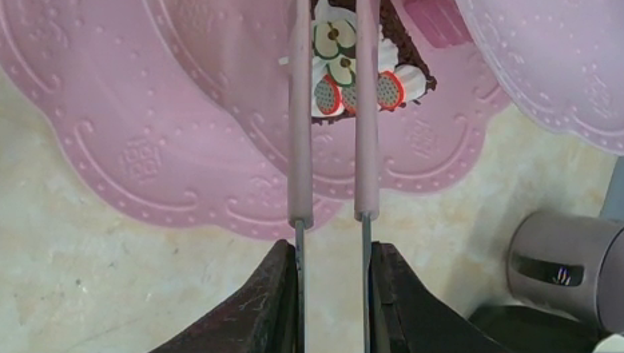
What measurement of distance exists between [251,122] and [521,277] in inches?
12.85

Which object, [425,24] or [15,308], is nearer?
[425,24]

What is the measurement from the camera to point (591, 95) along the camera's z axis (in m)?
0.162

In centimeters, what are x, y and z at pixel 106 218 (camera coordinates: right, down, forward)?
(-10.3, 2.1, 29.9)

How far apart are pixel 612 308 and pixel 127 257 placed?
36.2cm

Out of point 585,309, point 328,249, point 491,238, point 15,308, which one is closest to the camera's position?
point 15,308

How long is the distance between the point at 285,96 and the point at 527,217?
0.337m

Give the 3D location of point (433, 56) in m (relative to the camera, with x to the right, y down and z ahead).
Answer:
(0.057, -0.056, 0.265)

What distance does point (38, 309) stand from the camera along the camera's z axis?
0.286m

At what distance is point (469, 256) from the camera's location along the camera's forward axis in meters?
0.449

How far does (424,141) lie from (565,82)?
10.5 cm

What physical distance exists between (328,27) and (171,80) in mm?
179

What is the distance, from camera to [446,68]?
0.268m

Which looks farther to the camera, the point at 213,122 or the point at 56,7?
the point at 213,122

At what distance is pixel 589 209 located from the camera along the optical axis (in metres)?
0.538

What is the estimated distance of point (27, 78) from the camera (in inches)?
10.36

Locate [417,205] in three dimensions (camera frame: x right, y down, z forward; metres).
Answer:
(0.077, 0.021, 0.413)

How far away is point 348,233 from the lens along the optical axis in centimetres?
38.2

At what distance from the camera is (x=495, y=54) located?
0.130m

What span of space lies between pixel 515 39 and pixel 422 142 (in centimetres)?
11.9

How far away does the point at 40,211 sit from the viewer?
0.928 feet

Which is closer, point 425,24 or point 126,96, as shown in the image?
point 425,24

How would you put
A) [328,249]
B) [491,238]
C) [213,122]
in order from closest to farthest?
[213,122]
[328,249]
[491,238]
